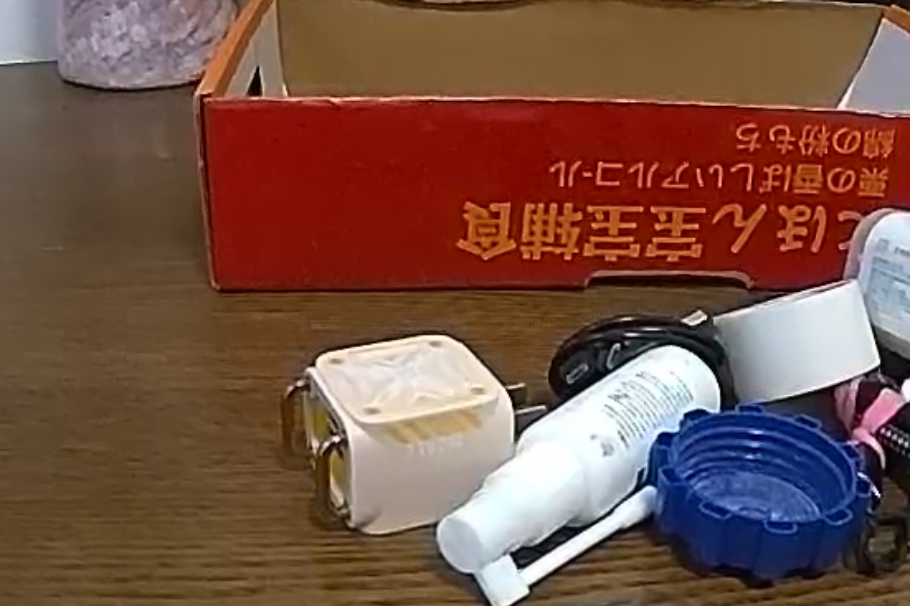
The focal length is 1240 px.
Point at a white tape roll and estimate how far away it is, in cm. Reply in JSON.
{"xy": [796, 342], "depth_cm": 34.0}
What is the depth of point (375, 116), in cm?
39.3
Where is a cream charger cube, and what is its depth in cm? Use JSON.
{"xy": [405, 433], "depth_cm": 29.0}
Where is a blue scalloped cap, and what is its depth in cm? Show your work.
Location: (752, 491)
Edge pixels: (655, 504), (872, 483)
Size in the image = √((872 − 655)² + (504 − 483)²) = 218 px
Real size ≈ 5.4 cm
Depth = focal length × real size / size in the image = 1240 × 5.4 / 218 = 30.7 cm
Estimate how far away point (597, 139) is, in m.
0.406
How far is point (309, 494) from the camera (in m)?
0.317
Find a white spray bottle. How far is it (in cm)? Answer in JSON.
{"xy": [578, 449], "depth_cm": 29.4}
